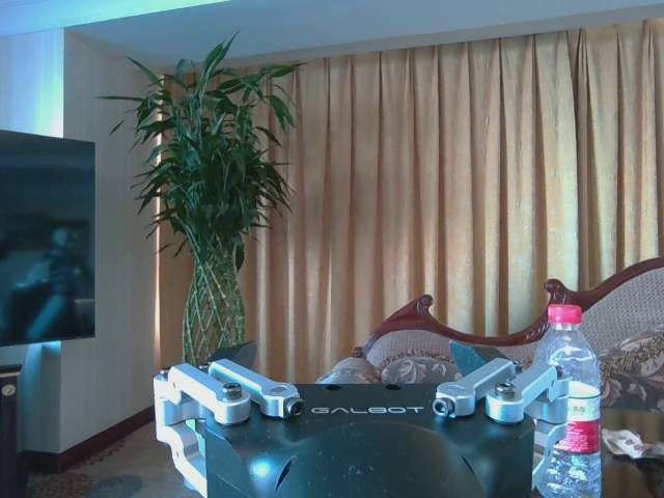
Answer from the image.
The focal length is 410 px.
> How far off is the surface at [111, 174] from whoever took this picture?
7.9 ft.
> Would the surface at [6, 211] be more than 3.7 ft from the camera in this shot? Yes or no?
Yes.
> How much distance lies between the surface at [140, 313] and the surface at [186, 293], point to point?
1.0 ft.
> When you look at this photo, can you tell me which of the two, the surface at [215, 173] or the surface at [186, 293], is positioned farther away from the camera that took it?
The surface at [186, 293].
